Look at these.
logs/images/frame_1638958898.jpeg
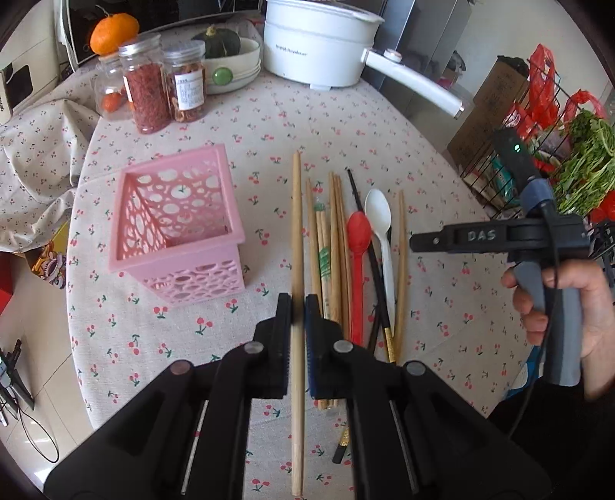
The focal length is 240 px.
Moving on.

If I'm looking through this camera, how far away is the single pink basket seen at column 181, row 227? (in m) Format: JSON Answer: {"value_m": 0.193}
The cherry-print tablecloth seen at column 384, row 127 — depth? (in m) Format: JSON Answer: {"value_m": 0.365}
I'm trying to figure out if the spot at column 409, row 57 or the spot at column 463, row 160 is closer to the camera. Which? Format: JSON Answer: {"value": "spot at column 409, row 57"}
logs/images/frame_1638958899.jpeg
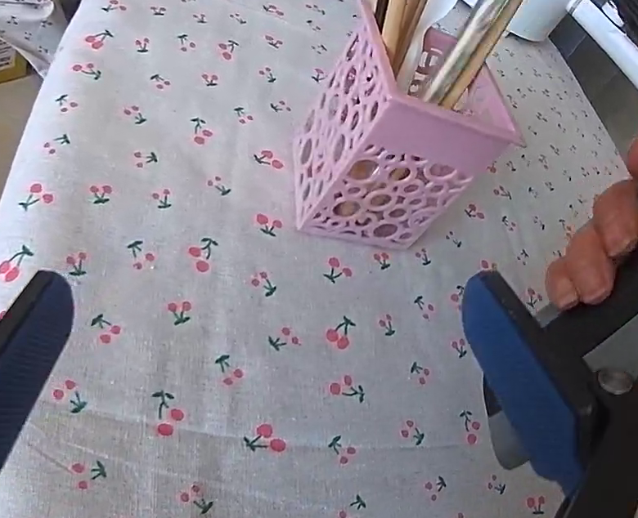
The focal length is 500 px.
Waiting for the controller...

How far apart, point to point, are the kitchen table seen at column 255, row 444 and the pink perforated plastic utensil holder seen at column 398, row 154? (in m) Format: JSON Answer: {"value_m": 0.137}
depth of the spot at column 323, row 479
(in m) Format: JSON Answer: {"value_m": 0.199}
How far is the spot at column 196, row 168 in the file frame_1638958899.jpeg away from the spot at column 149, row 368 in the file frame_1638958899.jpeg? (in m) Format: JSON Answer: {"value_m": 0.109}
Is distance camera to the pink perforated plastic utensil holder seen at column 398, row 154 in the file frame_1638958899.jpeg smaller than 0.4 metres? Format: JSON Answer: {"value": true}
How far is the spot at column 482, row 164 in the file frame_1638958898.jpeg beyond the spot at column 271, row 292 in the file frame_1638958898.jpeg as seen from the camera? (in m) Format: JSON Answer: {"value_m": 0.203}
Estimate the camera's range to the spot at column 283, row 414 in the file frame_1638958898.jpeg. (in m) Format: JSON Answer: {"value_m": 0.153}
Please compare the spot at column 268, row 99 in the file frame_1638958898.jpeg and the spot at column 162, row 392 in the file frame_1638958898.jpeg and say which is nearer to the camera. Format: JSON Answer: {"value": "spot at column 162, row 392 in the file frame_1638958898.jpeg"}
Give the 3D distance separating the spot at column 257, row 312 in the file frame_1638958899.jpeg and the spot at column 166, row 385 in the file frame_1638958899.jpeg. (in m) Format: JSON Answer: {"value_m": 0.055}
